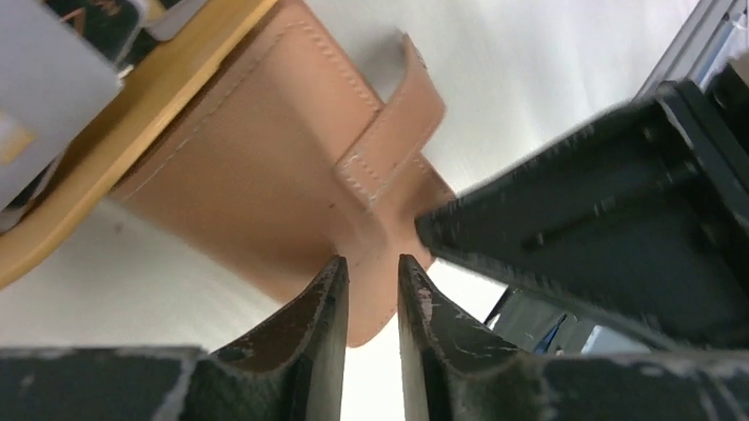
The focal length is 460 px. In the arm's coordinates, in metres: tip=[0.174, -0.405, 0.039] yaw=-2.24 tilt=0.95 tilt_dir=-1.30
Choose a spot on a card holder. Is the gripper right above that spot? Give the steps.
Card holder: pixel (288, 178)
Going straight down, the gripper lands at: (355, 259)
Error right in the picture ≈ -0.026 m
Error up in the picture ≈ 0.030 m
Picture right, in the arm's axes = (cos(yaw), sin(yaw)) = (cos(-2.24), sin(-2.24)) = (-0.620, -0.784)
Picture up, in the arm's axes = (-sin(yaw), cos(yaw)) = (0.784, -0.620)
Move = error right × picture right + error up × picture up = -0.026 × (-0.620, -0.784) + 0.030 × (0.784, -0.620) = (0.040, 0.002) m
New position = tip + move = (0.174, -0.405) + (0.040, 0.002) = (0.214, -0.403) m
Distance to move = √(0.040² + 0.002²) = 0.040 m
Lined up (within 0.02 m)? 0.040 ≥ 0.02, so no
